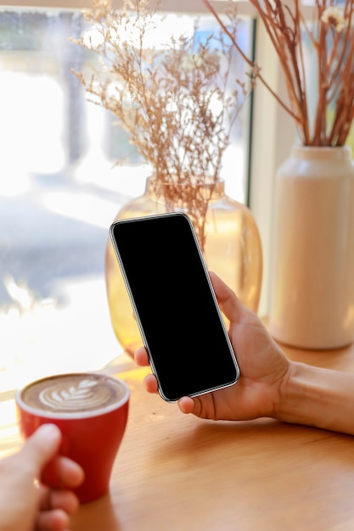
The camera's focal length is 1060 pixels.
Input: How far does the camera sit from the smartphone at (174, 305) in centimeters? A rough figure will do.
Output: 89
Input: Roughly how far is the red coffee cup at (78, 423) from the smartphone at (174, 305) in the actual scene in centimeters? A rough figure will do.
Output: 17
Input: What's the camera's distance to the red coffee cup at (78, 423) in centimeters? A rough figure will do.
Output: 75
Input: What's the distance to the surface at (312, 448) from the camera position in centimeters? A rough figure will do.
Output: 88
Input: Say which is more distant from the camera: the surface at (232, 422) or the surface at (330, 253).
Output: surface at (330, 253)
